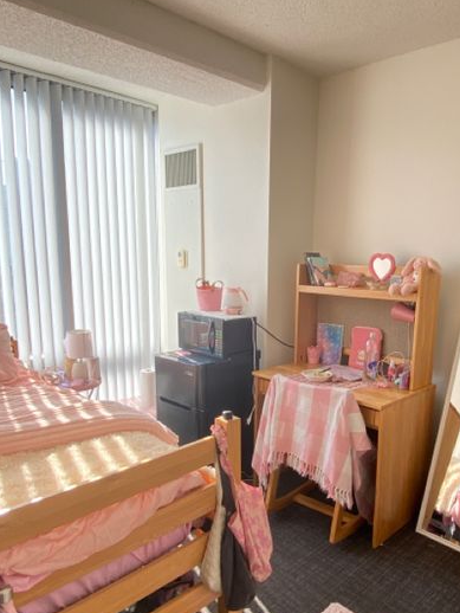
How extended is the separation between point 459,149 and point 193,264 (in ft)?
6.06

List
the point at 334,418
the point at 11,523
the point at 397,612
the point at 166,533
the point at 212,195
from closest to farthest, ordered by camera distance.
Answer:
1. the point at 11,523
2. the point at 166,533
3. the point at 397,612
4. the point at 334,418
5. the point at 212,195

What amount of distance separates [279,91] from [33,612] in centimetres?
267

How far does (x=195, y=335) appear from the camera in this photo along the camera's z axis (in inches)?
118

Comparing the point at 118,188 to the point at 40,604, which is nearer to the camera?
the point at 40,604

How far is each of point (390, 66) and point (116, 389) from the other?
283cm

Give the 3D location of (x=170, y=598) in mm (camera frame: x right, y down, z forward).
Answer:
(-202, 1035, 1657)

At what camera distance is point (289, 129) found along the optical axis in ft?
9.51

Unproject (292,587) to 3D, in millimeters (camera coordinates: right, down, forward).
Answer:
(279, 1229, 1988)

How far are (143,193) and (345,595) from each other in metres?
2.98

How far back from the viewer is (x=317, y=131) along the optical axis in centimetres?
306

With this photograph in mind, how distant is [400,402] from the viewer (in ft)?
7.29

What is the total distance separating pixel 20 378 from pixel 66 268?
2.91 feet

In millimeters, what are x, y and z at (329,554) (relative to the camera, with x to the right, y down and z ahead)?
(489, 1210, 2212)

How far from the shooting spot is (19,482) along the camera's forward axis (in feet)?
5.16

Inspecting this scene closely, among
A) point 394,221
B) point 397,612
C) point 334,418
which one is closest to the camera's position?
point 397,612

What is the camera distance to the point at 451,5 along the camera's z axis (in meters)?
2.08

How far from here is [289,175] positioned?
9.59 ft

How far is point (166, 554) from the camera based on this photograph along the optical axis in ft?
4.97

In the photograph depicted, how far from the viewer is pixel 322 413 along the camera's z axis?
7.45 feet

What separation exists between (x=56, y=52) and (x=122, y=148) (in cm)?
121

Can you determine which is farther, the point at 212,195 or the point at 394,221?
the point at 212,195

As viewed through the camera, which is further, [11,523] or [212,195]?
[212,195]
